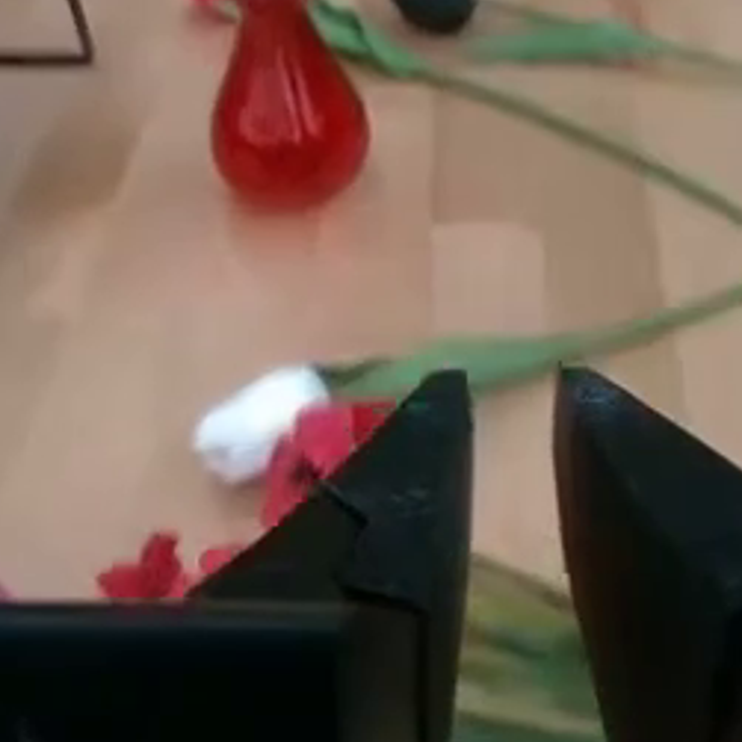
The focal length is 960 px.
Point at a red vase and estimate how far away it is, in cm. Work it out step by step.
Pixel: (288, 116)
Opposite edges: (226, 76), (347, 76)
Span in the image = 347 − 226 = 121 px
True span ≈ 4.9 cm
Distance from the camera = focal length × true span / span in the image = 960 × 4.9 / 121 = 38.9 cm
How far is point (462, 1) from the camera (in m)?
0.50
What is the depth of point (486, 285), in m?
0.39
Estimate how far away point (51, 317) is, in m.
0.38
